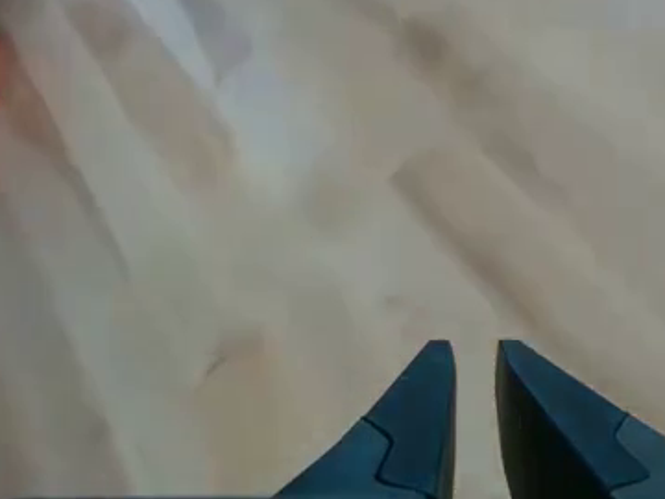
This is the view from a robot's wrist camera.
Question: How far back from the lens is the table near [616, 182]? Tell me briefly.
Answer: Somewhere near 22.8 cm.

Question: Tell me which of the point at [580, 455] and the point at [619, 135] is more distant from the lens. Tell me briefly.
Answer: Probably the point at [619, 135].

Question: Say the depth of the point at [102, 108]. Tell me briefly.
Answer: It's 40.1 cm away.

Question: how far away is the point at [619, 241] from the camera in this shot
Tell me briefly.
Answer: 21.9 cm.

